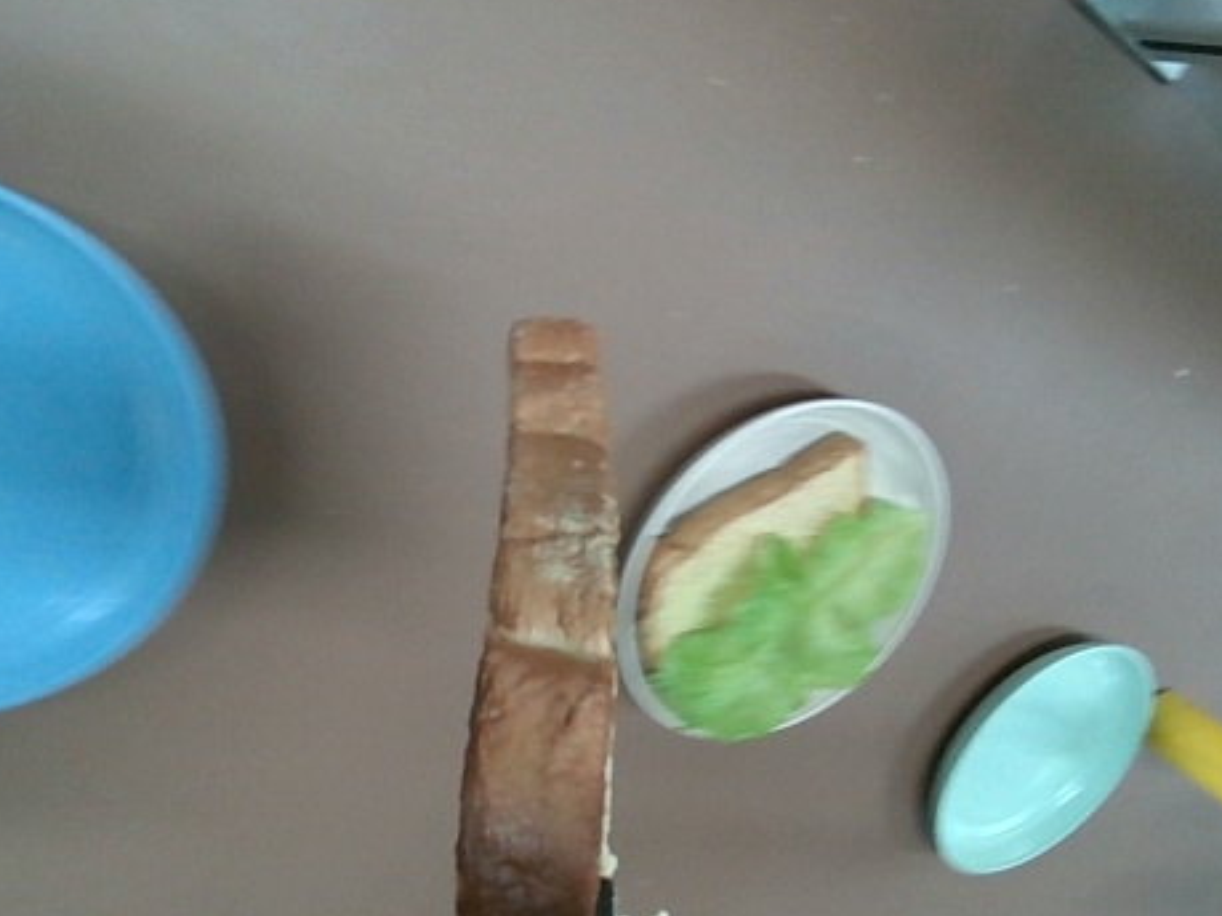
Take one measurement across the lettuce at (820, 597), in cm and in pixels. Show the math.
True span ≈ 16.0 cm
Opposite edges: (704, 732), (900, 506)
Span in the image = √((900 − 704)² + (732 − 506)²) = 299 px
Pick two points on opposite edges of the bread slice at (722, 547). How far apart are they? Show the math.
True span ≈ 14.2 cm
Opposite edges: (640, 613), (859, 439)
Span in the image = √((859 − 640)² + (613 − 439)²) = 280 px
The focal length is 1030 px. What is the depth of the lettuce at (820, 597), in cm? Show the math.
Distance = focal length × true span ÷ span in the image = 1030 × 16.0 ÷ 299 = 55.1 cm
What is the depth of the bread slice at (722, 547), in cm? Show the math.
Distance = focal length × true span ÷ span in the image = 1030 × 14.2 ÷ 280 = 52.2 cm
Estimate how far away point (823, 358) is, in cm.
51.7
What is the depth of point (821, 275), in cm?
49.3
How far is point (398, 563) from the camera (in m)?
0.462
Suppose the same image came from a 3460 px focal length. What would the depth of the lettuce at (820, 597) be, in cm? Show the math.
Distance = focal length × true span ÷ span in the image = 3460 × 16.0 ÷ 299 = 185.2 cm
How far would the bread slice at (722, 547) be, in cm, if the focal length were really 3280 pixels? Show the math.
Distance = focal length × true span ÷ span in the image = 3280 × 14.2 ÷ 280 = 166.3 cm
